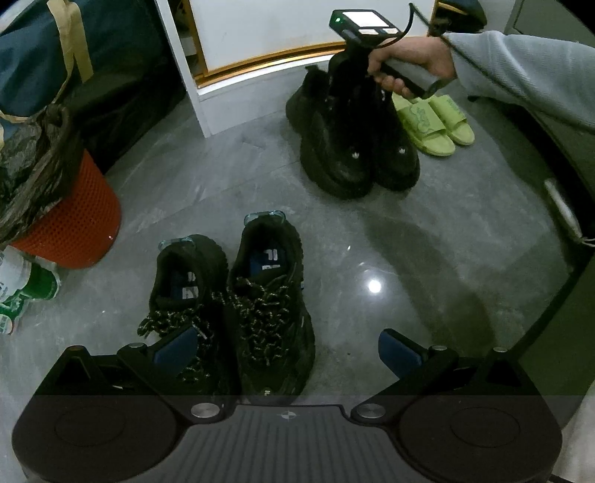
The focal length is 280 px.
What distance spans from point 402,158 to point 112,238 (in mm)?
540

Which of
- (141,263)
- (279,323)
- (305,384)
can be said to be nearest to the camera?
(279,323)

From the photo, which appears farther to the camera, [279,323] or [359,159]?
[359,159]

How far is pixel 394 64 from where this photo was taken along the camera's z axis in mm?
264

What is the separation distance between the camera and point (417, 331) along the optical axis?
0.38 m

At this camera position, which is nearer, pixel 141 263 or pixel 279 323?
pixel 279 323

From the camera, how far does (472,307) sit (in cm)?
38.7

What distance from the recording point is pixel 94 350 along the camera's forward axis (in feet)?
1.29

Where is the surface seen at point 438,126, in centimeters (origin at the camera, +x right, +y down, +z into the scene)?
(31.5, -29.6, 47.1)

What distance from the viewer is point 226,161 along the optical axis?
1.638 feet

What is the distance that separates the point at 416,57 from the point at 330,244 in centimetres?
30.8

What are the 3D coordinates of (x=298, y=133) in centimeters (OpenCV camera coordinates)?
(1.7, -26.7, 51.4)

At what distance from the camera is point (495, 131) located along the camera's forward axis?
52.6 centimetres

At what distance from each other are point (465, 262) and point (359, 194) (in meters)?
0.22

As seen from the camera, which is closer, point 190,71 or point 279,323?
point 279,323

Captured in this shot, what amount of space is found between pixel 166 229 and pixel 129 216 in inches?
3.83

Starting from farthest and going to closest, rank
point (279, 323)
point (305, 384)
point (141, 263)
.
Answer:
1. point (141, 263)
2. point (305, 384)
3. point (279, 323)

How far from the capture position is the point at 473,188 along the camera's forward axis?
46.7cm

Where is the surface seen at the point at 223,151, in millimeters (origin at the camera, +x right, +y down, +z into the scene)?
(-133, -229, 508)

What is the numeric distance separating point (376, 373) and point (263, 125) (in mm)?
510

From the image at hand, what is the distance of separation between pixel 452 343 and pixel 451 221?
220 millimetres

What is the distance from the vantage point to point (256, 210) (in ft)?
1.51

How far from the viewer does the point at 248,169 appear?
490mm
